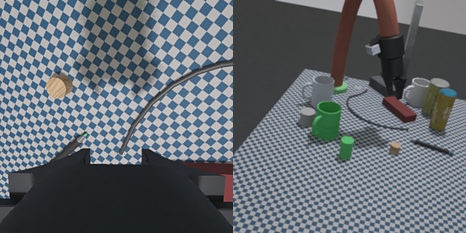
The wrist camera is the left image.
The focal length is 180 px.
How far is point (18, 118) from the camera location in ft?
0.978

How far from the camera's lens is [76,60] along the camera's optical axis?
0.813 feet

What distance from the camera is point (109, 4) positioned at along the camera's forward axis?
0.712ft

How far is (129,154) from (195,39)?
178 mm

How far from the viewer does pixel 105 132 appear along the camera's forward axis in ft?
0.912

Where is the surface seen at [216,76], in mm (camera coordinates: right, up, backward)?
(121, 49, -224)

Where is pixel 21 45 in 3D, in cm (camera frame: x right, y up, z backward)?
(-13.3, 10.0, -25.3)

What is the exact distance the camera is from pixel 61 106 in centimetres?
27.6

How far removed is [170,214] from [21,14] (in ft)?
0.944

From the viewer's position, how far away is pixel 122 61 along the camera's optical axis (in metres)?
0.237

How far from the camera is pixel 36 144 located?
0.310 metres

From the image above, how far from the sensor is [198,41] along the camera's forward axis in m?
0.215

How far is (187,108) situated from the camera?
24.4 centimetres

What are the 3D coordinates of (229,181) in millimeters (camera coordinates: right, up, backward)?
(148, -86, -243)
